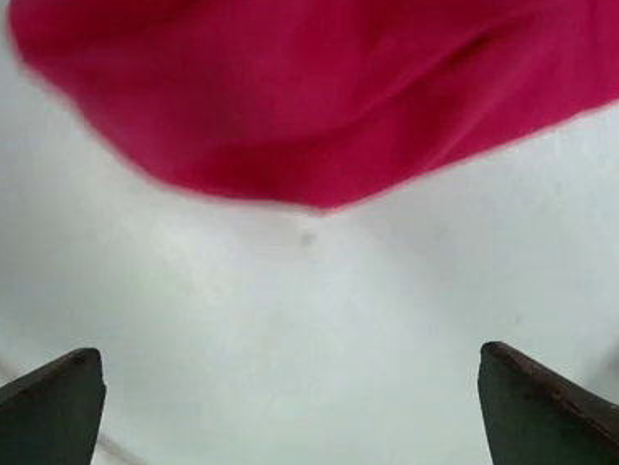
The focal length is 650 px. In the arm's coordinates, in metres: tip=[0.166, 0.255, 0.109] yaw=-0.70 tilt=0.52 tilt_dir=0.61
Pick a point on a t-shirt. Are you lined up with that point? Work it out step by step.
T-shirt: pixel (325, 40)
Spot straight below the gripper: (260, 239)
Error right in the image ~ 0.018 m
Error up in the image ~ 0.067 m
Image right, in the arm's axes = (cos(yaw), sin(yaw)) = (cos(-0.70), sin(-0.70)) = (0.765, -0.644)
Image up, in the arm's axes = (-sin(yaw), cos(yaw)) = (0.644, 0.765)
Move = error right * image right + error up * image up = 0.018 * (0.765, -0.644) + 0.067 * (0.644, 0.765) = (0.057, 0.040) m
Goal = tip + move = (0.166, 0.255) + (0.057, 0.040) = (0.223, 0.295) m
Length of the move = sqrt(0.057**2 + 0.040**2) = 0.070 m
Lined up (within 0.02 m)? 0.070 >= 0.02, so no
